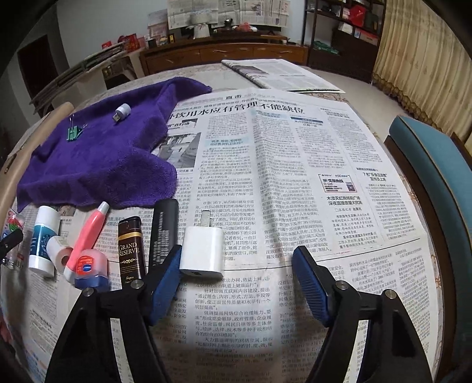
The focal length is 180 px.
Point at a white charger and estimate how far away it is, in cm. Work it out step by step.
Location: (202, 250)
Edges: (182, 241), (224, 247)
Size in the image = sqrt((224 - 182)**2 + (247 - 241)**2) = 42 px
True size ~ 2.6 cm
Depth = focal length * true size / size in the image = 180 * 2.6 / 42 = 11.1 cm
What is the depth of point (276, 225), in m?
0.134
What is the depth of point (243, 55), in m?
1.429
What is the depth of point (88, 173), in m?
0.125
